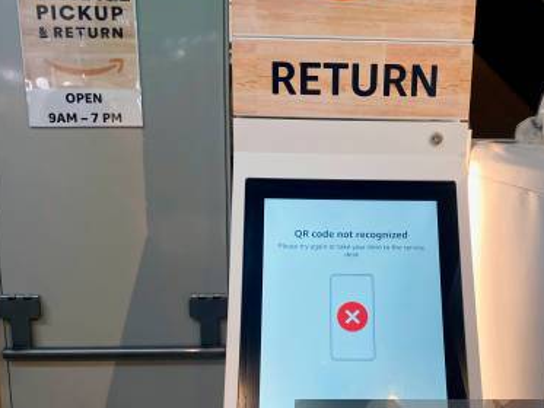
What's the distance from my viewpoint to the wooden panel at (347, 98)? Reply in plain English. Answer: The depth of the wooden panel at (347, 98) is 1.29 m.
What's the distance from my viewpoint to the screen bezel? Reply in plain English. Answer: The depth of the screen bezel is 1.19 m.
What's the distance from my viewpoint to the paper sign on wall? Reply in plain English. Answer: The depth of the paper sign on wall is 1.67 m.
